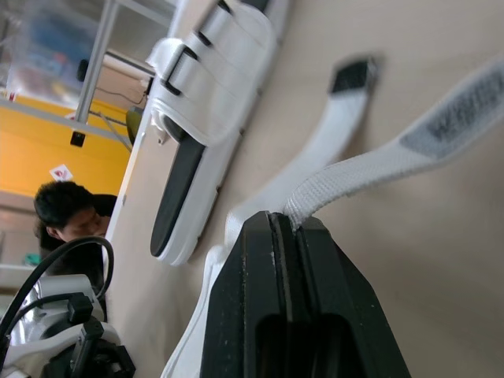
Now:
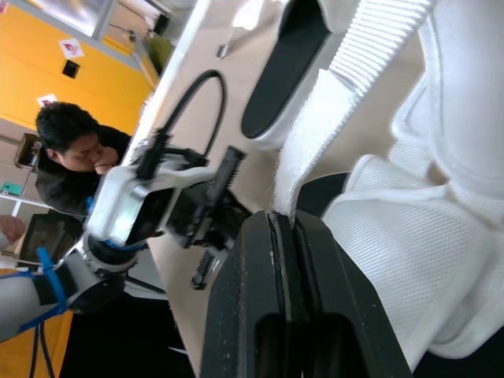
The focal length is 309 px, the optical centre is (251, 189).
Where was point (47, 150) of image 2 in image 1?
[47, 227]
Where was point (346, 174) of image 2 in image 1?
hidden
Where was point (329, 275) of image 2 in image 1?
on the gripper
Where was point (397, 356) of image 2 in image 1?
on the gripper
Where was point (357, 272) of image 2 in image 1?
on the gripper
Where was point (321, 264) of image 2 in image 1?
on the gripper
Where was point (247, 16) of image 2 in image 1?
hidden
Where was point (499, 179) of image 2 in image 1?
out of view
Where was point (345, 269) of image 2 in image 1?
on the gripper
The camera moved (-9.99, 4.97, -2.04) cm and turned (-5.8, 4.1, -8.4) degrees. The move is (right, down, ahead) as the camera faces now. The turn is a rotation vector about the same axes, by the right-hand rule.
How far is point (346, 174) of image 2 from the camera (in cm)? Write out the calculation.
In image 1: hidden, so can't triangulate
Estimated depth: about 21.6 cm
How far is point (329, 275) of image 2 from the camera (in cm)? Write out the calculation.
In image 1: it moves with the camera, so can't triangulate
Estimated depth: about 6.4 cm
